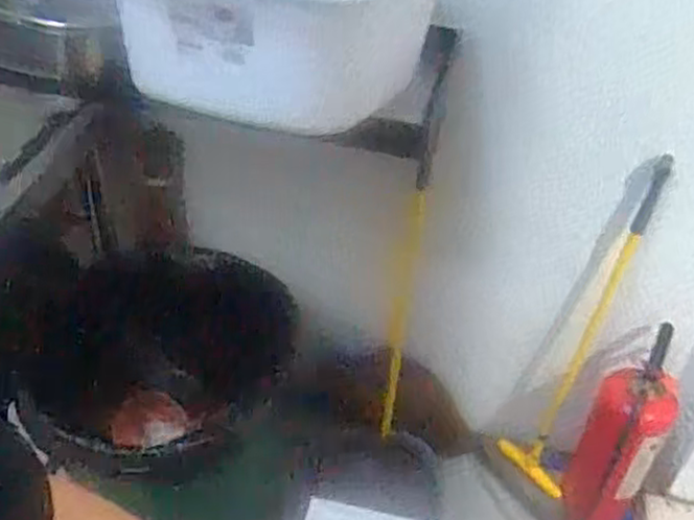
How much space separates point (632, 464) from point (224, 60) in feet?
3.263

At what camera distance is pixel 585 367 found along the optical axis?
1462mm

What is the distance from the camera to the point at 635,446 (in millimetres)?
1343

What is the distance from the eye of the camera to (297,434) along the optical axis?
1.847m

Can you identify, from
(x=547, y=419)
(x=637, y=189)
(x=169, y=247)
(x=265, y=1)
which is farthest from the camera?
(x=547, y=419)

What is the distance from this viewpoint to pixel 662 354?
4.410ft

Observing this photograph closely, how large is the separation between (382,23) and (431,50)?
13.2 cm

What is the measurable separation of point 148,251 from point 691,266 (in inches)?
36.68

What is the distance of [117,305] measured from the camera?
1408 millimetres

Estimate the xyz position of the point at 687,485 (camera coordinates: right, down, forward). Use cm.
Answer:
(65.8, 43.6, 149.2)

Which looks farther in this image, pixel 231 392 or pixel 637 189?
pixel 231 392

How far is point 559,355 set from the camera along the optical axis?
1.488 m

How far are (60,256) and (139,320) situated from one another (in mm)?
183

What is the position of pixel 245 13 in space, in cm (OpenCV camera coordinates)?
(-10.1, -24.5, 76.0)

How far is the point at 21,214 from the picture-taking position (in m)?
1.297

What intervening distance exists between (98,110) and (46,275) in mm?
383

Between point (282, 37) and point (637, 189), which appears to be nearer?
point (282, 37)

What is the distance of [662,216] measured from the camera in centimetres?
120.4

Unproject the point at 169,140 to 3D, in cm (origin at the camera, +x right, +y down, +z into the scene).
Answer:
(-27.8, -18.8, 120.8)

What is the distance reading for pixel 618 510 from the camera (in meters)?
1.492

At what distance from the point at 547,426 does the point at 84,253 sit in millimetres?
947

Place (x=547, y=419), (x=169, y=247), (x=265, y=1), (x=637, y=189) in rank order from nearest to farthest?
(x=265, y=1) → (x=637, y=189) → (x=169, y=247) → (x=547, y=419)

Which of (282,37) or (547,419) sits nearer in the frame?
(282,37)
